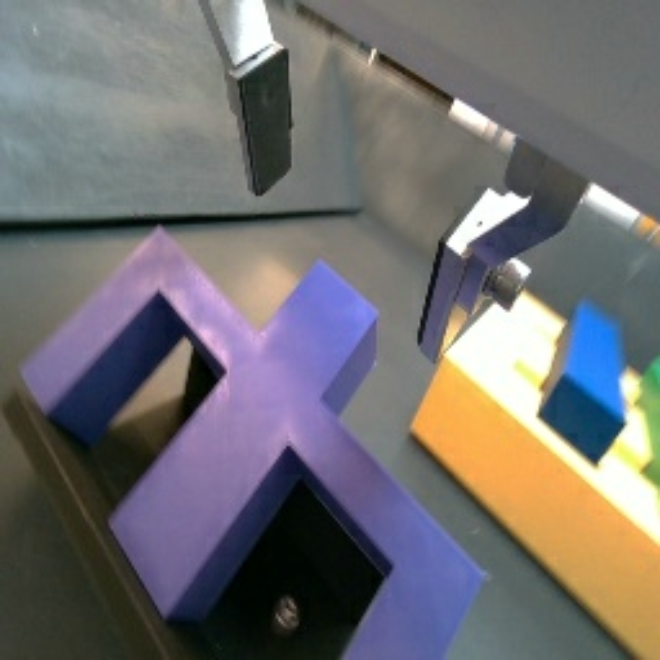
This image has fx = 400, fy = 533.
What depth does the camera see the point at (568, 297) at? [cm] 48 cm
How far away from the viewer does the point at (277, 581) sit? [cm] 16 cm
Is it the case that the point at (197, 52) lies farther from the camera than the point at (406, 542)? yes
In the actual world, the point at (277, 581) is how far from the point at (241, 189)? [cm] 31 cm
